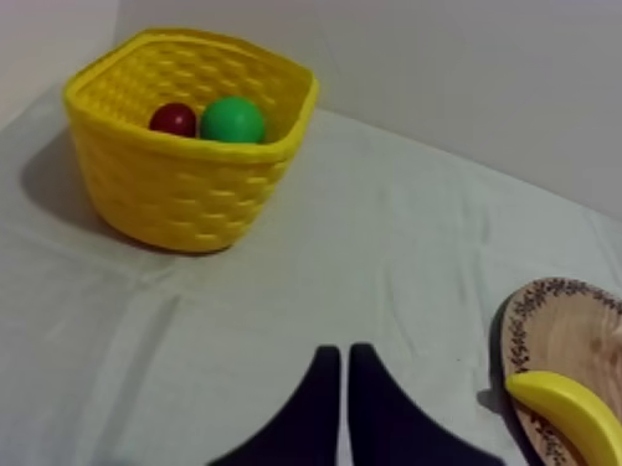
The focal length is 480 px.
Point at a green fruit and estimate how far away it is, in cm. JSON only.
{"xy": [231, 120], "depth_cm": 43.4}
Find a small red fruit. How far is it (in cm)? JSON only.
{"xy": [173, 118], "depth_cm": 43.6}
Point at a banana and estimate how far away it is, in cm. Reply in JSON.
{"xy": [558, 398], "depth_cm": 32.6}
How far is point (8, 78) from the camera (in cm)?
41.2
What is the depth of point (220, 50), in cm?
46.0
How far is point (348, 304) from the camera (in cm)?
39.3
